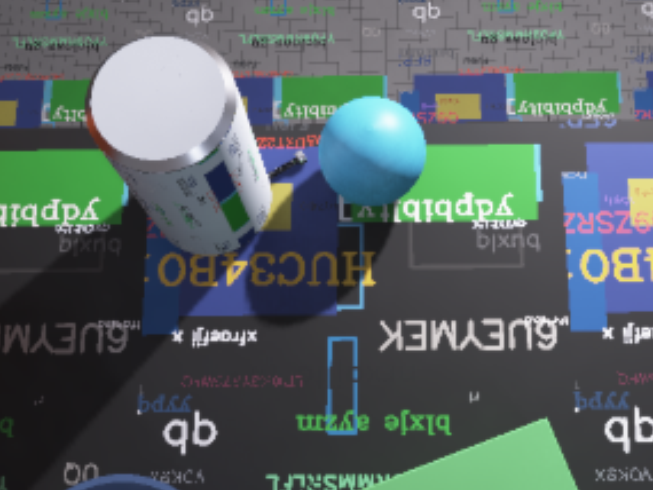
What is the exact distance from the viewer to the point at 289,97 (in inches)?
47.81

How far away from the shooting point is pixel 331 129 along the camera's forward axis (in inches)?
18.73

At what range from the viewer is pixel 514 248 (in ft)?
1.634

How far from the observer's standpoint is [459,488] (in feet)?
1.369

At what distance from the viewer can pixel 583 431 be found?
0.464 m

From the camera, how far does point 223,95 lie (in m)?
0.402

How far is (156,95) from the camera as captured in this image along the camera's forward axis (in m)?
0.404

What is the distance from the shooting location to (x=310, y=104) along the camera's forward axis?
1209 millimetres

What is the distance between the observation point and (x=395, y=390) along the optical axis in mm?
478
